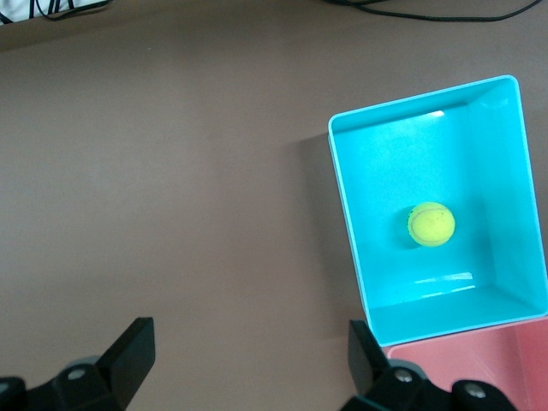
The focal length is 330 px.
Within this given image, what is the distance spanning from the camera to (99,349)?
567mm

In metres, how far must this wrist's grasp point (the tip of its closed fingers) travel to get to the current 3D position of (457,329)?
0.389

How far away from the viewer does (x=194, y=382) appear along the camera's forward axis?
0.566 metres

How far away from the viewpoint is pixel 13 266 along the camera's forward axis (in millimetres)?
564

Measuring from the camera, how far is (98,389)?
100mm

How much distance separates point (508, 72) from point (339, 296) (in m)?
0.437

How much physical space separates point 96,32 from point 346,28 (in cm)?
39.8

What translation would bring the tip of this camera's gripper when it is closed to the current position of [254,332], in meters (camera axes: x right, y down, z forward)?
(-0.025, 0.151, 0.391)

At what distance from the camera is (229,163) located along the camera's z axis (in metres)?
0.535

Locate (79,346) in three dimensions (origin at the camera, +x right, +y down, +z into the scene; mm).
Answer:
(-342, 242, 569)

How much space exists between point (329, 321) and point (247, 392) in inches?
7.42

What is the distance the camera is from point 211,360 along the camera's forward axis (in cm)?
56.2

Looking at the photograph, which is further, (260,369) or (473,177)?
(260,369)

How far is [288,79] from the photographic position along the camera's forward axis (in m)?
0.520

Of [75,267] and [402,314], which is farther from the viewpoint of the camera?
[75,267]

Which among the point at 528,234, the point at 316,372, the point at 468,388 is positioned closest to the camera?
the point at 468,388

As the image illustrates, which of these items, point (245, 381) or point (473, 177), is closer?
point (473, 177)

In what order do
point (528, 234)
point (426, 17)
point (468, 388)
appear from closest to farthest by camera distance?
1. point (468, 388)
2. point (528, 234)
3. point (426, 17)

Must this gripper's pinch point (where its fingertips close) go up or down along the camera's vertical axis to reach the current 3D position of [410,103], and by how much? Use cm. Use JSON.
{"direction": "up", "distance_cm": 19.7}

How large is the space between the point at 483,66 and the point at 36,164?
73.6cm

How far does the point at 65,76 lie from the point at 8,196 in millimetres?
225

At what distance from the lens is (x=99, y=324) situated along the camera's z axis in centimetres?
56.5

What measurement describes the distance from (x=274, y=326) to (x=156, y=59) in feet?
1.561

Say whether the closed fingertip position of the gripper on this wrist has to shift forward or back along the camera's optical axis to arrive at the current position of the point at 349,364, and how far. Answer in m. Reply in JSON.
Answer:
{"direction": "back", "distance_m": 0.018}

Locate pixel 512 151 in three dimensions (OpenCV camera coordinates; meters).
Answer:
(0.316, -0.075, 0.438)

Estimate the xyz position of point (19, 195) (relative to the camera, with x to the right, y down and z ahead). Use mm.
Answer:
(-434, -19, 554)

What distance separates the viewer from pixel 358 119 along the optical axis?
46.1 cm
